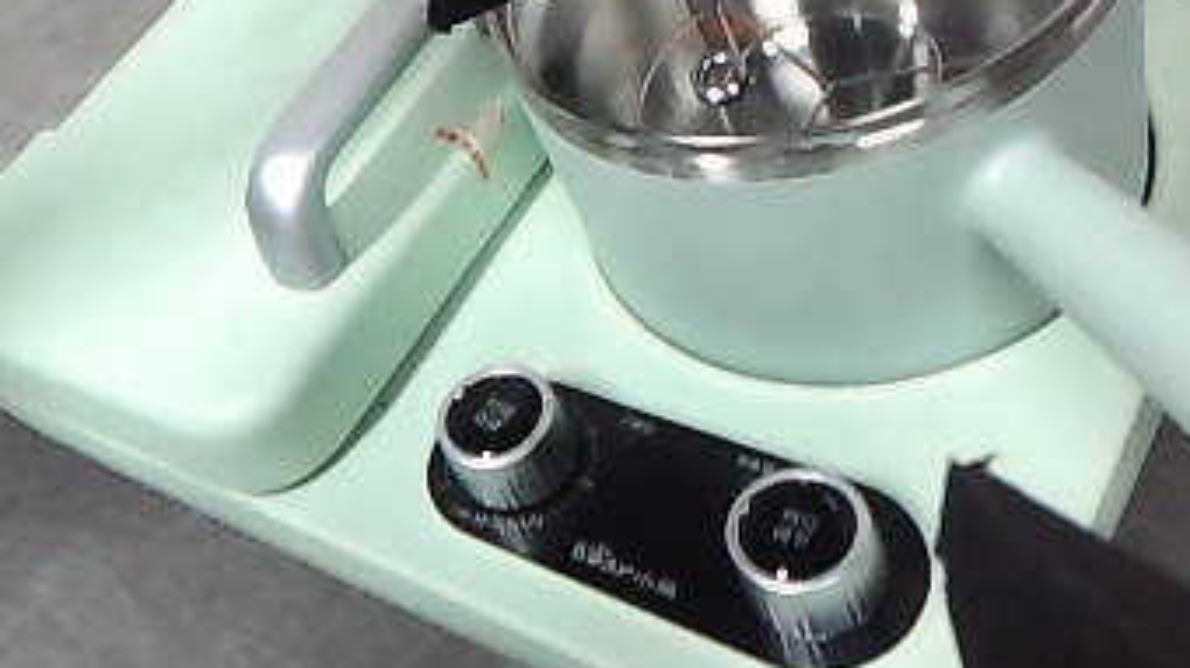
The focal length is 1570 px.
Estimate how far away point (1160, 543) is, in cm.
40.1
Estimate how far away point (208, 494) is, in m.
0.460
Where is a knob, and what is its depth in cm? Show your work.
Pixel: (509, 438)
Opposite edges: (470, 378), (545, 501)
Size in pixels = √((545 − 470)² + (501 − 378)²) = 144 px
Physical size ≈ 3.7 cm
Distance from the camera = focal length × physical size / size in pixels = 1570 × 3.7 / 144 = 40.3 cm
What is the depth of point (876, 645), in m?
0.349
